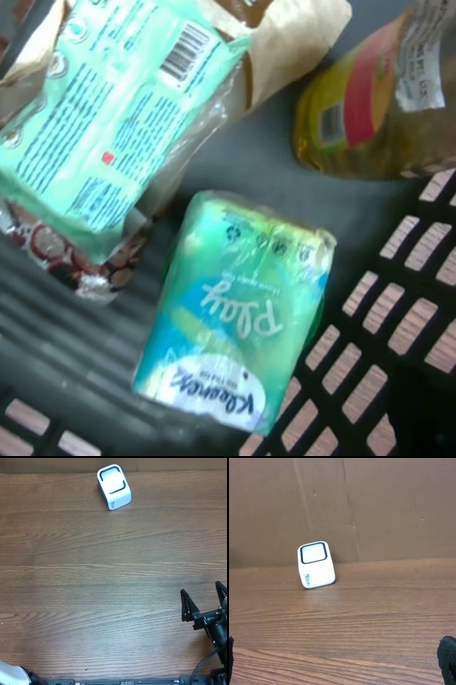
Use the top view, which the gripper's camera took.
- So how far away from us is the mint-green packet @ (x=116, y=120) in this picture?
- 19.0 centimetres
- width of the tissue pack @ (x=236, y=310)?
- 4.9 centimetres
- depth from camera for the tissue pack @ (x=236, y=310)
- 12.5 centimetres
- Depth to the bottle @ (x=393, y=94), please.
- 12.8 centimetres
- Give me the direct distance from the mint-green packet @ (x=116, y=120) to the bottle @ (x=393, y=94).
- 11.5 centimetres
